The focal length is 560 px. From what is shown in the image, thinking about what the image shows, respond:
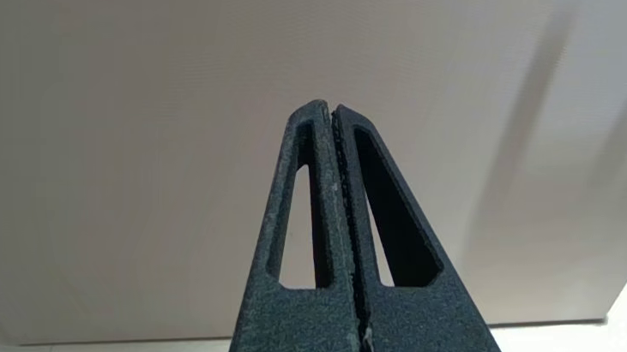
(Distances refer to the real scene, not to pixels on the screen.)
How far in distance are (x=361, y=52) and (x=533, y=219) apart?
0.354 m

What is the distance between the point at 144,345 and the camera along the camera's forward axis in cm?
89.5

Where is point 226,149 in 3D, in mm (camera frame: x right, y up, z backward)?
(-100, 30, -628)

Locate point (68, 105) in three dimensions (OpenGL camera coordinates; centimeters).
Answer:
(-26.1, 7.4, -57.1)

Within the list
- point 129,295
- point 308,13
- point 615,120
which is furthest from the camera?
point 129,295

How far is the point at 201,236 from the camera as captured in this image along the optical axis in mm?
729

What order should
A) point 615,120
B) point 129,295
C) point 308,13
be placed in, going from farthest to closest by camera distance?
point 129,295 > point 615,120 > point 308,13

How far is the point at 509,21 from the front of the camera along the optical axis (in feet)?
1.767

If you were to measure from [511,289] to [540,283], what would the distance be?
1.65 inches

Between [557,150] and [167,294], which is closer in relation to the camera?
[557,150]

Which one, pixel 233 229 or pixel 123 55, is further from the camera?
pixel 233 229

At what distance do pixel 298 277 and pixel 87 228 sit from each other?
0.284 metres

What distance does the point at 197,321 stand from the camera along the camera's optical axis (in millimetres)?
869

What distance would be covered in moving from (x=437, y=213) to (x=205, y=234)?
11.75 inches

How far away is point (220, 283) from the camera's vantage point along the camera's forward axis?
0.800 m

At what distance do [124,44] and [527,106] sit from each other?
1.400 feet

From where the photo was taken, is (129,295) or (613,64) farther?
(129,295)

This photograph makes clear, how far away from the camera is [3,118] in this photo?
57.9 cm

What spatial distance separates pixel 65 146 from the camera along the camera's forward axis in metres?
0.610

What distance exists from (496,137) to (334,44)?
8.87 inches

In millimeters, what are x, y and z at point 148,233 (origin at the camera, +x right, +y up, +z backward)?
(-216, -75, -718)

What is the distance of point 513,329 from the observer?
0.920 meters

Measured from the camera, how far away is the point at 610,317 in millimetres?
936
